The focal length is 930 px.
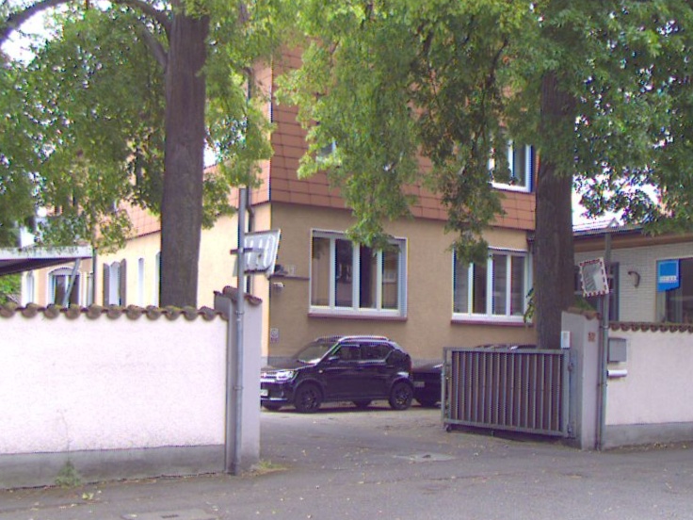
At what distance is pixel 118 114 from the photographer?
13.1m

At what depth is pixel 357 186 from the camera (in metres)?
15.6

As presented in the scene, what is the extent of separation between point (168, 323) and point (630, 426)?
7617 mm

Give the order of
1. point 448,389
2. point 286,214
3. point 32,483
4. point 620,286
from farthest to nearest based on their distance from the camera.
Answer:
point 620,286 > point 286,214 > point 448,389 > point 32,483

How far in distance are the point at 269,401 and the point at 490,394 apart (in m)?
6.95

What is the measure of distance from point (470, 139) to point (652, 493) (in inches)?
402

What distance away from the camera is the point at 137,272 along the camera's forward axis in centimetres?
2808

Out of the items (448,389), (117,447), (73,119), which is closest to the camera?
(117,447)

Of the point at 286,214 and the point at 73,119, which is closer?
the point at 73,119

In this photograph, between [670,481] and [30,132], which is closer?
[670,481]

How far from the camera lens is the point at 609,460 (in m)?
11.4

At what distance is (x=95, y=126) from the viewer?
1256 centimetres

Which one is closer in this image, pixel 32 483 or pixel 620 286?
pixel 32 483

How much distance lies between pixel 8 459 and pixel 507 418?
791 centimetres

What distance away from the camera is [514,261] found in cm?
2662

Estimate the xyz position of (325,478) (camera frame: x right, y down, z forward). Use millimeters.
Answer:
(-220, 2146, 9382)

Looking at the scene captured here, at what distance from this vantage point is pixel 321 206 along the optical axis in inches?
870

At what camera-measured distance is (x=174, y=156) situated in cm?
1140

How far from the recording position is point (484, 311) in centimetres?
2503

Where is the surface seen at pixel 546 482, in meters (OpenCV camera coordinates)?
(2.09, 2.24, 9.72)

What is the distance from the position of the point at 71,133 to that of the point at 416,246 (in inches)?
497

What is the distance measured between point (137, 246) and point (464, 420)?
15.5 metres

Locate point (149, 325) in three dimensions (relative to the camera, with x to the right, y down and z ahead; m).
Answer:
(-2.11, 0.67, 9.76)
